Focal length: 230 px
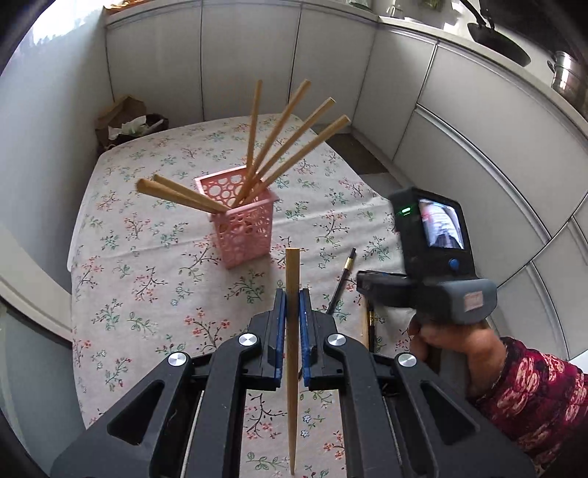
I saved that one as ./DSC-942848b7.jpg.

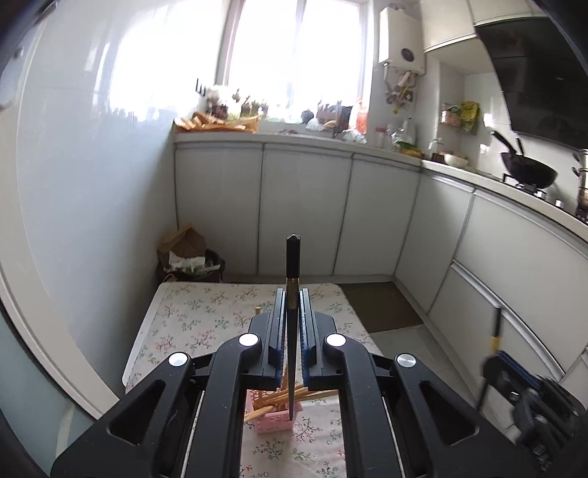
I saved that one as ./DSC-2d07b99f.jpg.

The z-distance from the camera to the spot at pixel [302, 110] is one hundred thirty-five centimetres.
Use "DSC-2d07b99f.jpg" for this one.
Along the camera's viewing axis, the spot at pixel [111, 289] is forty-five centimetres out.
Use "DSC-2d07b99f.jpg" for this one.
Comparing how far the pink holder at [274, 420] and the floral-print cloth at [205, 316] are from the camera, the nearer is the pink holder.
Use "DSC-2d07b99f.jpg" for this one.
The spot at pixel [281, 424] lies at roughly twenty-eight centimetres from the camera.
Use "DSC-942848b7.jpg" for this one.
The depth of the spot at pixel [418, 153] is seventy-nine centimetres.
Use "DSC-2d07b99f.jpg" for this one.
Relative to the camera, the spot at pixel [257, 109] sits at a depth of one hundred thirty centimetres.
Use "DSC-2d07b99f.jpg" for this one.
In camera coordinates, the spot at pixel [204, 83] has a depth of one hundred three centimetres.
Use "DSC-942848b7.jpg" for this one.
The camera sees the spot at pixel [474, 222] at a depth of sixty-two centimetres.
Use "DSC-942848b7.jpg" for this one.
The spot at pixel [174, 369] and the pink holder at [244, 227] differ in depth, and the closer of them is the spot at pixel [174, 369].
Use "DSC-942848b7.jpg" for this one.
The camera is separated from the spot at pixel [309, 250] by thirty-two centimetres.
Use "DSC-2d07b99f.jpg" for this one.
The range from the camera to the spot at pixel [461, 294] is seventy-two centimetres.
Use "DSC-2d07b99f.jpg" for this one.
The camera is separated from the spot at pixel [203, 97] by one hundred eight centimetres.
